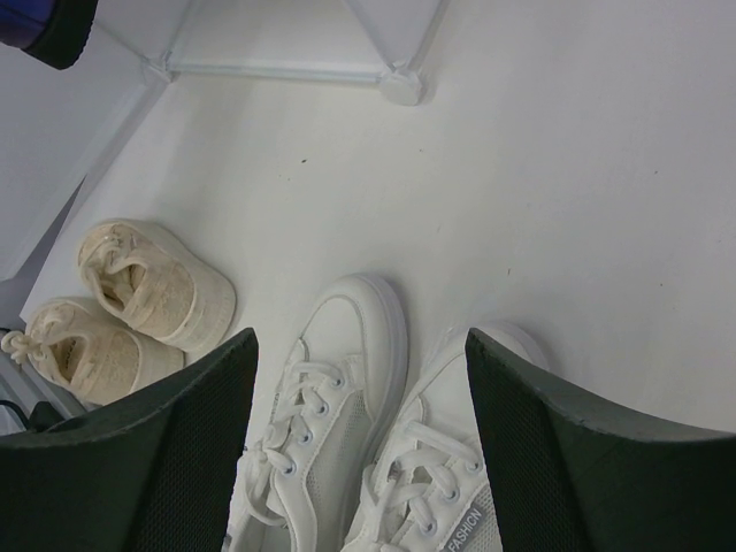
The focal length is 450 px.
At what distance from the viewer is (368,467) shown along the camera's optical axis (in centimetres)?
26.8

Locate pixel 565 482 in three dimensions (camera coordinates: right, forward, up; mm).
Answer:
(34, 76, -35)

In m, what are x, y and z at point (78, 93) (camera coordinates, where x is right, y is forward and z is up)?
(-0.364, 0.563, 0.233)

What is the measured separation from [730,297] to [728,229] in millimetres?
39

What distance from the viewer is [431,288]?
0.333m

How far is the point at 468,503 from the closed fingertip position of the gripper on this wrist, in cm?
13.7

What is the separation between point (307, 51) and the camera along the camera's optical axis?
46.7 cm

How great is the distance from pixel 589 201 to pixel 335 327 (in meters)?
0.188

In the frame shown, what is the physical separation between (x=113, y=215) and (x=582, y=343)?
0.584 metres

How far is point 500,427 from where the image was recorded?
0.366ft

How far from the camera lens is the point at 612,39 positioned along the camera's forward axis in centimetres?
31.6

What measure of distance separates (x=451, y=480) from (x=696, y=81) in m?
0.286

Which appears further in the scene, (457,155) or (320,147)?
(320,147)

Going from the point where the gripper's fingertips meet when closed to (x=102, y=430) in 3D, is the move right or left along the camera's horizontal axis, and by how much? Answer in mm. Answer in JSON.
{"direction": "left", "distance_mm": 40}

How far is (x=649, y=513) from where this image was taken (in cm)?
5.7

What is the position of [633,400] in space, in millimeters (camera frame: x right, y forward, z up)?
(150, 251, -69)

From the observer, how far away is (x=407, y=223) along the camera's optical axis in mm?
359

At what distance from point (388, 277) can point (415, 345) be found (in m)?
0.060

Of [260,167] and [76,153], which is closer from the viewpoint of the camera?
[260,167]

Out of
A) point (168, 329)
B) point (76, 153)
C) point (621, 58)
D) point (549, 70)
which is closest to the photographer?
point (621, 58)

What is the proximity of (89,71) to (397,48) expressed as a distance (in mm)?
409

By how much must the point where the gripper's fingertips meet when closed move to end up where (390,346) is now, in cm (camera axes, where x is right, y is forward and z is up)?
(1.8, 15.7, -2.6)

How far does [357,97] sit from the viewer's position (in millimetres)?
428

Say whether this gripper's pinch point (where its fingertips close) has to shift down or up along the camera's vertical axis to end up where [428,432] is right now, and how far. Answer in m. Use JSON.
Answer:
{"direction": "down", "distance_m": 0.064}

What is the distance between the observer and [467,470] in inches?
9.25

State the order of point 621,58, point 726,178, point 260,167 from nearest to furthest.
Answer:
point 726,178, point 621,58, point 260,167

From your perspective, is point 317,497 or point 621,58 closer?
point 317,497
